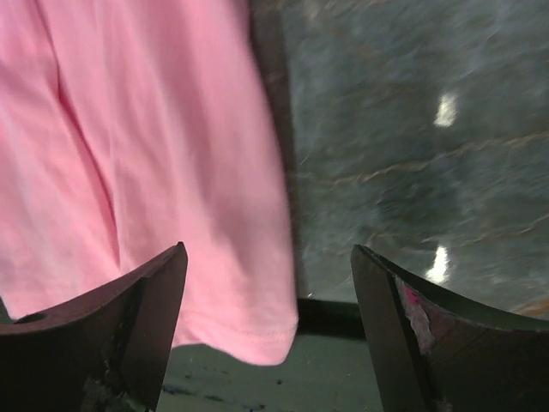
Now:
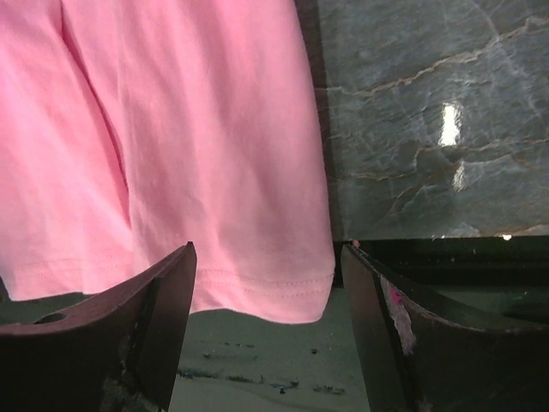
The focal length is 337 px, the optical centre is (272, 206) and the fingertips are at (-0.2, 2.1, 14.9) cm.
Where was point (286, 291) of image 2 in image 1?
[255, 339]
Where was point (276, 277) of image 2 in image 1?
[246, 327]
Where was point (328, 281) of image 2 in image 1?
[291, 333]
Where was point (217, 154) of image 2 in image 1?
[198, 222]
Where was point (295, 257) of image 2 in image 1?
[263, 312]
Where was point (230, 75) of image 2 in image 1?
[212, 158]
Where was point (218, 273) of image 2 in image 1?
[198, 314]
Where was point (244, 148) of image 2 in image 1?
[222, 220]
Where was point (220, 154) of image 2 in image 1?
[200, 222]
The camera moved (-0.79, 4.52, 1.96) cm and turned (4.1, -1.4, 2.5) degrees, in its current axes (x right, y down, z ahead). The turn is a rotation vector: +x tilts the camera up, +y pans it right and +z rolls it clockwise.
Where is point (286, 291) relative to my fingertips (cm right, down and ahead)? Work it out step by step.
Same point in image 1: (255, 339)
Lens distortion: small
Without the rotation = (255, 339) rotated by (-4.1, 1.4, -2.5) degrees = (269, 368)
Disparity in y = 368 - 291 = 77 px
Pixels from centre = 368 - 206 = 162 px
Depth = (focal length * move down - pixels from centre * move ahead) / disparity = (337 * 4.52 - 162 * 1.96) / 77 = (1523.24 - 317.52) / 77 = 1205.72 / 77 = 15.7 cm
Right of the camera = (x - centre x) * depth / focal length = (286 - 272) * 15.7 / 337 = 0.7 cm
Down from the camera = (y - centre y) * depth / focal length = (291 - 206) * 15.7 / 337 = 4.0 cm
From the fingertips = (right, down, depth) - fingertips = (0.7, 4.0, 15.7) - (-0.2, 2.1, 14.9) = (0.9, 1.9, 0.8) cm
If I closed now, would that point be between the fingertips? maybe
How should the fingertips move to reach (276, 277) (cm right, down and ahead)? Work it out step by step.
Same point in image 1: (246, 327)
Lens distortion: small
Without the rotation = (246, 327) rotated by (-4.1, 1.4, -2.5) degrees = (260, 356)
Disparity in y = 356 - 277 = 79 px
Pixels from centre = 356 - 206 = 150 px
Depth = (focal length * move down - pixels from centre * move ahead) / disparity = (337 * 4.52 - 150 * 1.96) / 79 = (1523.24 - 294) / 79 = 1229.24 / 79 = 15.6 cm
Right of the camera = (x - centre x) * depth / focal length = (276 - 272) * 15.6 / 337 = 0.2 cm
Down from the camera = (y - centre y) * depth / focal length = (277 - 206) * 15.6 / 337 = 3.3 cm
From the fingertips = (right, down, depth) - fingertips = (0.2, 3.3, 15.6) - (-0.2, 2.1, 14.9) = (0.4, 1.2, 0.7) cm
If I closed now, would that point be between the fingertips? maybe
